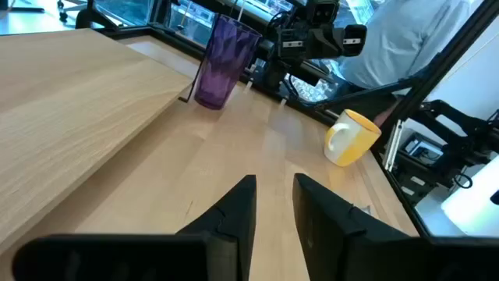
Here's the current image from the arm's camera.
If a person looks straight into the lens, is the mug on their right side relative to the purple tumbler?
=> no
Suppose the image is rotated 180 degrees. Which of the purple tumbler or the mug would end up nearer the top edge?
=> the mug
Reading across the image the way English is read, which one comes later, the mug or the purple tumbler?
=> the mug
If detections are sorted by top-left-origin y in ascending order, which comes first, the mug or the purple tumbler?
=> the purple tumbler
